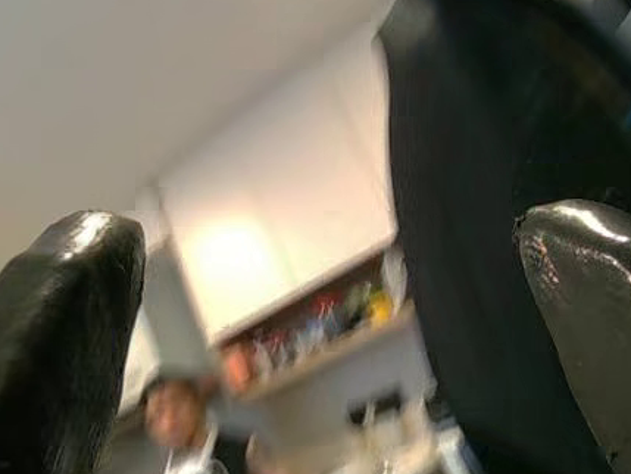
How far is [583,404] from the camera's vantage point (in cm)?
8.4

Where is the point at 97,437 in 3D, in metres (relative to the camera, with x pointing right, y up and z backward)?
(-0.027, -0.024, -0.073)

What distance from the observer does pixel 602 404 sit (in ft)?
0.260

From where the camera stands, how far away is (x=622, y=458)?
7.6cm

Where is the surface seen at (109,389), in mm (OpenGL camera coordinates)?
(-26, -19, -76)

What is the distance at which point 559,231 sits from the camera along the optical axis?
3.38 inches

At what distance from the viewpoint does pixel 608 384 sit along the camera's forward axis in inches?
3.05

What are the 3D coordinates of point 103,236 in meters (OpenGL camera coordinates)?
(-0.029, 0.000, -0.081)

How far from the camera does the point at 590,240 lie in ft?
0.259

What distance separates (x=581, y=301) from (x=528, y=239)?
0.016 metres

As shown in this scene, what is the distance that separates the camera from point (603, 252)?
0.076 meters

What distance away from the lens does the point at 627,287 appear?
0.236 feet

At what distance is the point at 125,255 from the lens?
0.084m
